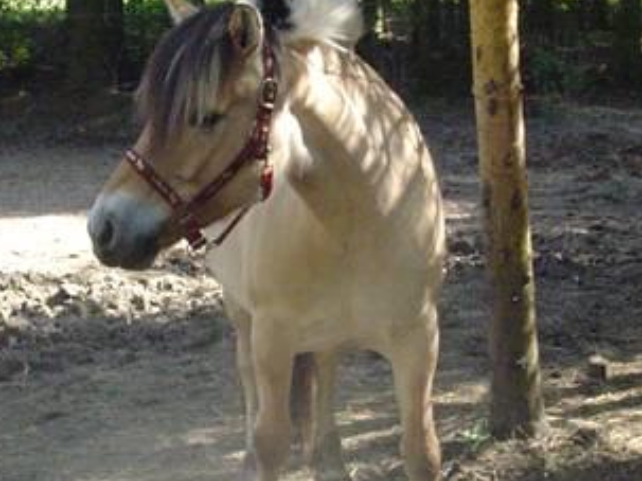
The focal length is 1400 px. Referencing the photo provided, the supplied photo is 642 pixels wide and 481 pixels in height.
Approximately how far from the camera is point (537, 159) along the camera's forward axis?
14853 mm

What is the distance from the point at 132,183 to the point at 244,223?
1.06 m

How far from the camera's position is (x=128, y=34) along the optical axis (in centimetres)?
2048

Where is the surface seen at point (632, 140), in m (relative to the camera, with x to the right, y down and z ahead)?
(3.53, -1.13, 15.73)

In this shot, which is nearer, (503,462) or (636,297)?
(503,462)

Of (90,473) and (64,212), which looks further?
(64,212)

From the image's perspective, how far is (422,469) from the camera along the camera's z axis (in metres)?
4.79

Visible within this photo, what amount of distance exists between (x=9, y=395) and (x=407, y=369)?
10.3 feet

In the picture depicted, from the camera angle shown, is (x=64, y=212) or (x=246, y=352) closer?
(x=246, y=352)

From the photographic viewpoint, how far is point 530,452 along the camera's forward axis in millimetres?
5993

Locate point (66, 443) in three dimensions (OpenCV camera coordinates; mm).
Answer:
(-1158, 928, 6468)

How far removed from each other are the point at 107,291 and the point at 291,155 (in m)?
4.73

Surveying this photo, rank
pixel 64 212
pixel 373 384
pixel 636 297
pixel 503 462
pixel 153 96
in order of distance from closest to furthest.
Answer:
pixel 153 96 → pixel 503 462 → pixel 373 384 → pixel 636 297 → pixel 64 212

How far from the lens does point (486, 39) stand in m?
5.86

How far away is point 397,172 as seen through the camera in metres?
4.74

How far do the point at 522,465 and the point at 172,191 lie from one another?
2564 mm

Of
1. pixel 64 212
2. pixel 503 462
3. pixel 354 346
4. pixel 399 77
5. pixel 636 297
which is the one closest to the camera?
pixel 354 346

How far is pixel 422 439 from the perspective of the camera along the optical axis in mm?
4770

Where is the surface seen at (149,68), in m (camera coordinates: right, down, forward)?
(-0.49, -0.49, 4.01)

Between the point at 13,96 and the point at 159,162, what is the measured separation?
1552cm

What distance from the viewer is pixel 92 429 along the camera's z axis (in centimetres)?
668

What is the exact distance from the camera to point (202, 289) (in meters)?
9.12

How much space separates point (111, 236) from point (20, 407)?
3.42 meters
